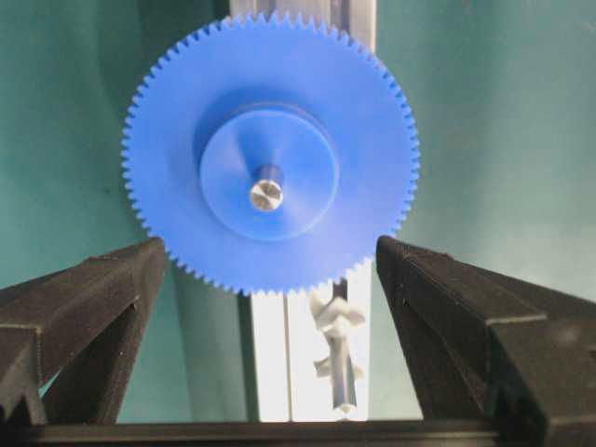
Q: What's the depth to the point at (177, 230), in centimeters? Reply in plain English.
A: Looks like 24.5 centimetres.
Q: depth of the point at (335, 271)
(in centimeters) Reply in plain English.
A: 25.1 centimetres, roughly.
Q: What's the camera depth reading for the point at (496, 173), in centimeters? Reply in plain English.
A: 30.1 centimetres or so.
